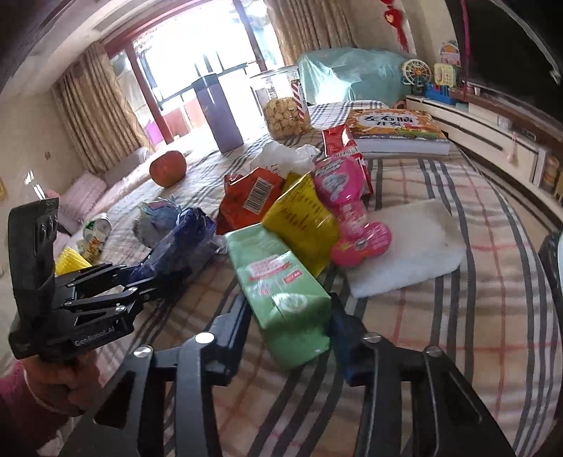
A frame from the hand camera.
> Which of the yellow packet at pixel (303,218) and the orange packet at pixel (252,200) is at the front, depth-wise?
The yellow packet
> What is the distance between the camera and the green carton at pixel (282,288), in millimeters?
About 96 millimeters
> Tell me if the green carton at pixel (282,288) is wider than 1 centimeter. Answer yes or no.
Yes
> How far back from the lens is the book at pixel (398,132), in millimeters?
About 243 millimeters
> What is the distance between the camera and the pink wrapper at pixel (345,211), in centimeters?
About 12.7 centimeters
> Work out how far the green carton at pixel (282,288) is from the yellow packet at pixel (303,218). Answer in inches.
About 2.0 inches
